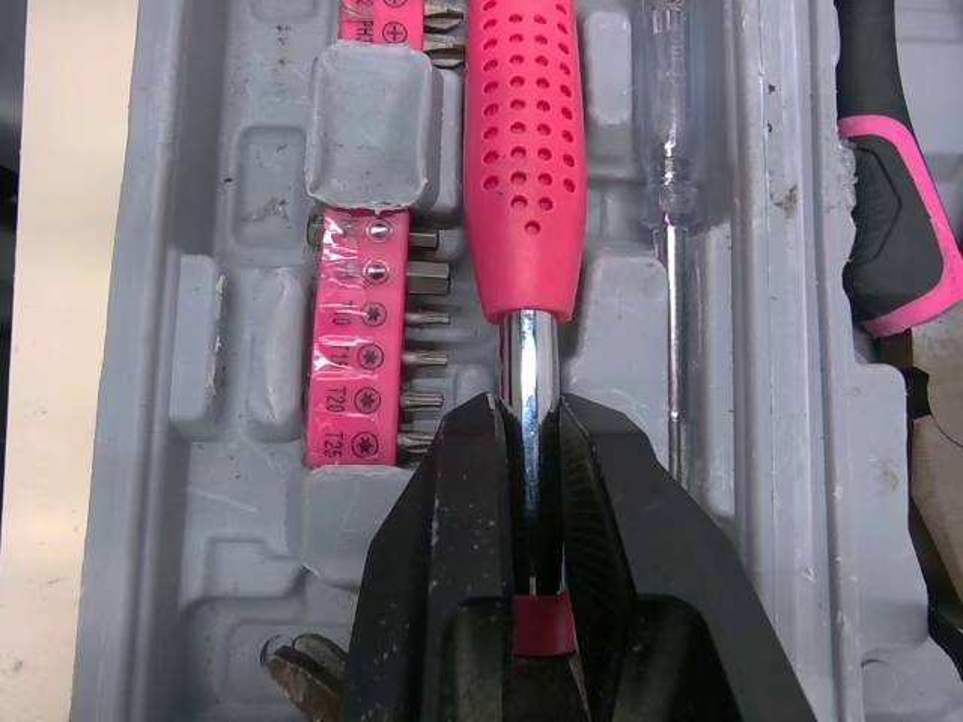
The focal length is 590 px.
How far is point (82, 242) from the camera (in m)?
0.120
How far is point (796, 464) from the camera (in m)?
0.105
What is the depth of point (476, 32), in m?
0.111
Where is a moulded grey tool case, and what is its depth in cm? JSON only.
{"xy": [226, 552], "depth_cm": 10.6}
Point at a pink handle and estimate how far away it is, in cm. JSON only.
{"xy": [522, 109], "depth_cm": 10.3}
